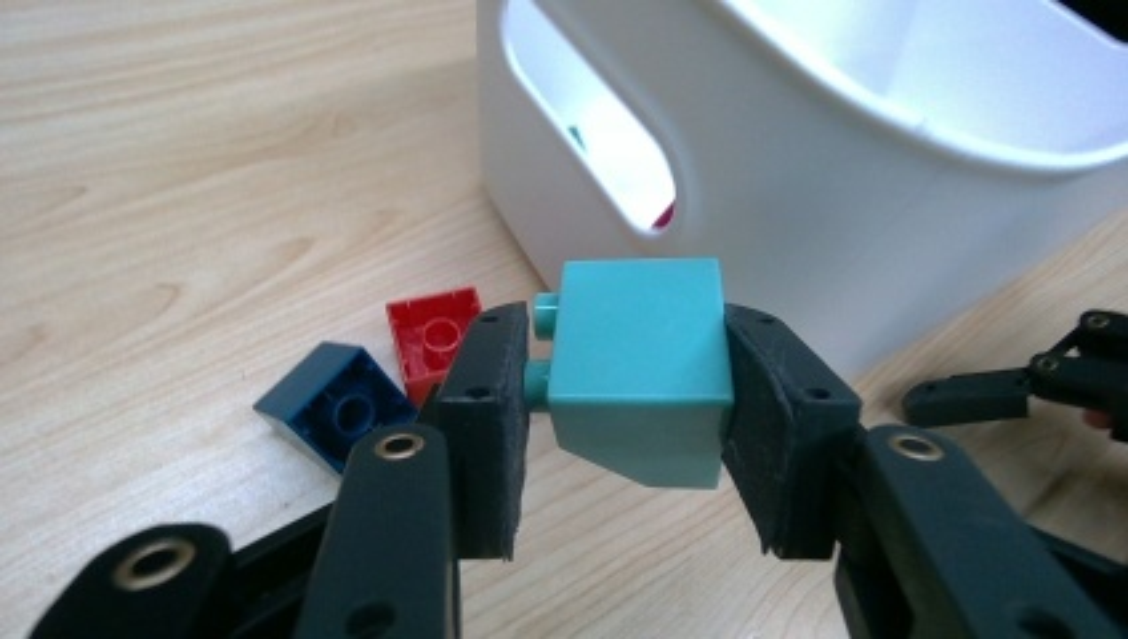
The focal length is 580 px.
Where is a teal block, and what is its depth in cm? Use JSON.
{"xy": [631, 387], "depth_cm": 9.0}
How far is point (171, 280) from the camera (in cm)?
21.5
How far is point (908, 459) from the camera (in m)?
0.065
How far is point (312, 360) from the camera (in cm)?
18.9
